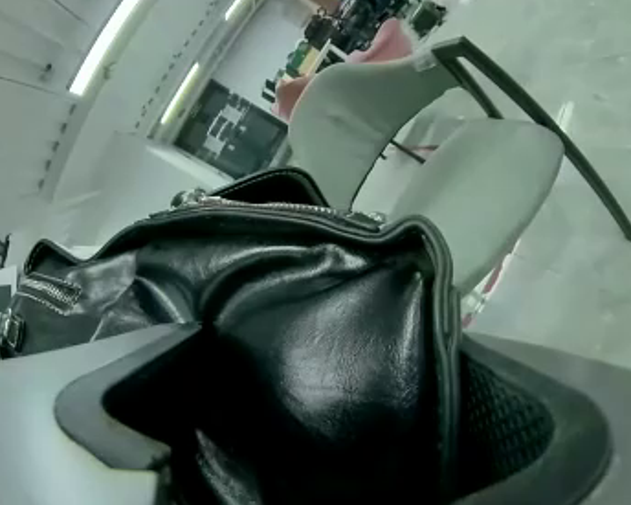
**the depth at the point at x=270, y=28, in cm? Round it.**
441 centimetres

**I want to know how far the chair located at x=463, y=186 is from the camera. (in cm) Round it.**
50 centimetres

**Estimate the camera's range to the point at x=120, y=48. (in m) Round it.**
2.04 metres

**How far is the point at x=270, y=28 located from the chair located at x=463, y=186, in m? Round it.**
5.94 metres

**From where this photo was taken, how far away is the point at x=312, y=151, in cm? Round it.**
70 centimetres

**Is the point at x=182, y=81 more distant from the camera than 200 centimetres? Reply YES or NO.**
YES

